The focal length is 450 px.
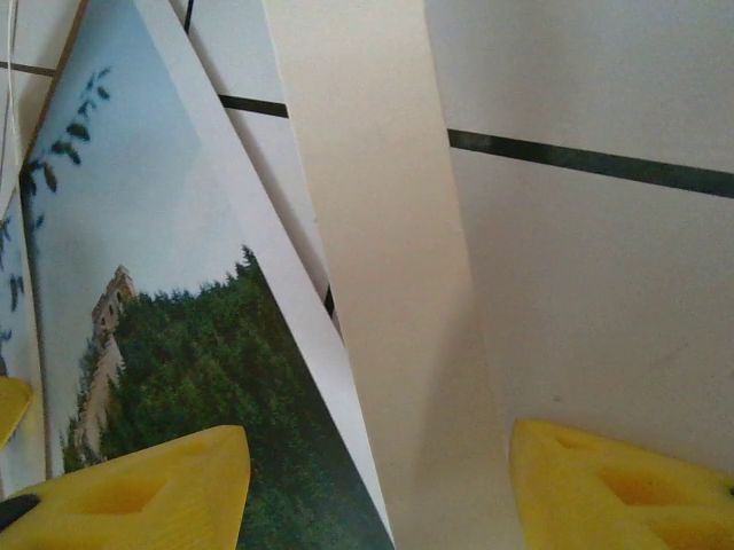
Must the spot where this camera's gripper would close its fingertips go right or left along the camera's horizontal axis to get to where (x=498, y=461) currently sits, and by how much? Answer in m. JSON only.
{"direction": "right", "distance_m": 0.025}

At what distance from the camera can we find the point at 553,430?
82 mm

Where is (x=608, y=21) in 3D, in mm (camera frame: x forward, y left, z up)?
(84, -45, 48)

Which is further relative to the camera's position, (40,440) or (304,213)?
(40,440)

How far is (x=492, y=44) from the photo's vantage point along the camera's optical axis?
0.318 feet

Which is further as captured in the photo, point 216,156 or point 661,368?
point 216,156

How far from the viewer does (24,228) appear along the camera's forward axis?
26.7 centimetres

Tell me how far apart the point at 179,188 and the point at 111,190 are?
5.5cm

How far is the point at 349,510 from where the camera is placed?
0.119m

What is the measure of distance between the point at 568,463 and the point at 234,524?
0.062m

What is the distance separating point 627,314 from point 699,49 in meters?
0.046

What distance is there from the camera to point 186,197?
0.164 m

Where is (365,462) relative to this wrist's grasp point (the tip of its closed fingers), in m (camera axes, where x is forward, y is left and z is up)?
(0.023, 0.002, -0.012)

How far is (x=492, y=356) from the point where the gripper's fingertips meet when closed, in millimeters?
31

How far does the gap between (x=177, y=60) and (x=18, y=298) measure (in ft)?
0.654

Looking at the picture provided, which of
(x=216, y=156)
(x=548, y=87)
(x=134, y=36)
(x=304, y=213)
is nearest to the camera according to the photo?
(x=548, y=87)

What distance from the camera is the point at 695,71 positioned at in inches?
3.00

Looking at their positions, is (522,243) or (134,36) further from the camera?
(134,36)

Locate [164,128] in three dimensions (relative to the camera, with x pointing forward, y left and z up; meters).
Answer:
(0.173, 0.078, 0.058)

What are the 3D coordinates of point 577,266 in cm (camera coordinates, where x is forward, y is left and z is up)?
(8.7, -4.1, 0.3)

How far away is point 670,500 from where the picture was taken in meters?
0.066

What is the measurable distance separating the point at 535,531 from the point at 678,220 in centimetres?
6.0

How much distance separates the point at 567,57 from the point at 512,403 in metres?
0.071

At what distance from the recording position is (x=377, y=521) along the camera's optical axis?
114 millimetres

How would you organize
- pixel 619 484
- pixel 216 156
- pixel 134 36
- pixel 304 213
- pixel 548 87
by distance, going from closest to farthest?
pixel 619 484
pixel 548 87
pixel 304 213
pixel 216 156
pixel 134 36

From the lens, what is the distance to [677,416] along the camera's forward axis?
3.06 inches

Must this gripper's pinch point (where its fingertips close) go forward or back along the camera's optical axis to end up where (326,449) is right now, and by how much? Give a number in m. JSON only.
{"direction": "forward", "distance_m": 0.031}
